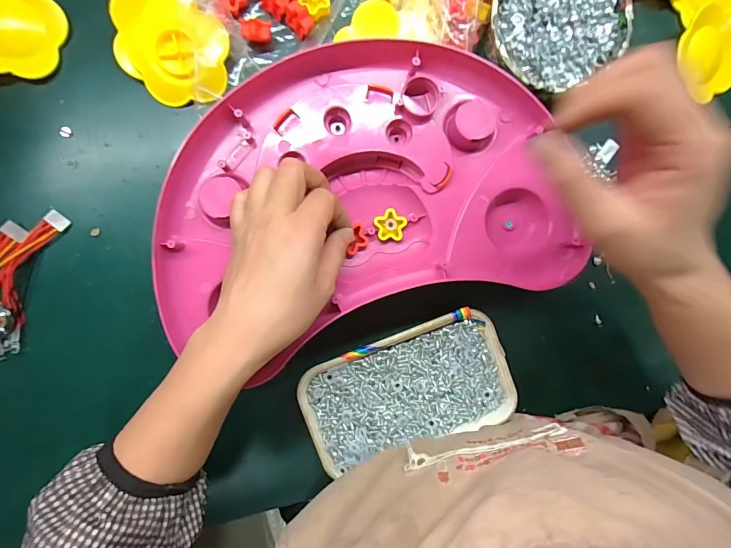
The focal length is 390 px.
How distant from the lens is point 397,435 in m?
0.339

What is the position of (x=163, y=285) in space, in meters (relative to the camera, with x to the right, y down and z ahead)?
(-0.154, 0.009, 0.295)

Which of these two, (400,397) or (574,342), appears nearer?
(400,397)

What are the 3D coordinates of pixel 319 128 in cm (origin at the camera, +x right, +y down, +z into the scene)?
(-3.7, -11.7, 31.2)

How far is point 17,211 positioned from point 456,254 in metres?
0.372

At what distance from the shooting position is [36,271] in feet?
1.080

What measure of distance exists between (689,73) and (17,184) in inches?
23.75

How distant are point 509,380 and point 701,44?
34.7cm

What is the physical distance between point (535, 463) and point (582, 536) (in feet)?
0.171

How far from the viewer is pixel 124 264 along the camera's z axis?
33.5 cm

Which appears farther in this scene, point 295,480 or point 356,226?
point 295,480

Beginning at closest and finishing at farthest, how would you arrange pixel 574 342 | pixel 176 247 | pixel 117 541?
pixel 117 541, pixel 176 247, pixel 574 342

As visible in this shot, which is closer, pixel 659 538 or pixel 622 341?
pixel 659 538

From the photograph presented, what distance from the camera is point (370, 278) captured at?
320 millimetres

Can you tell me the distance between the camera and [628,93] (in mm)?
181

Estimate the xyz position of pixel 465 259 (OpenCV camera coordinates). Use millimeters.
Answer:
(83, -12, 319)

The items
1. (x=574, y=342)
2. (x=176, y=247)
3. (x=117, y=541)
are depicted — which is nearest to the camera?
(x=117, y=541)

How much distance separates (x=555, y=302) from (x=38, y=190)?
473 millimetres

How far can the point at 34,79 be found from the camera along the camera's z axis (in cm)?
31.8

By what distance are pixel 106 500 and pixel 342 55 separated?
1.112ft

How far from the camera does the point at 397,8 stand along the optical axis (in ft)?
1.070

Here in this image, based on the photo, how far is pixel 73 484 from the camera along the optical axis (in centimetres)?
22.6

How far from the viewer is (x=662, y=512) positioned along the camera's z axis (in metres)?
0.165
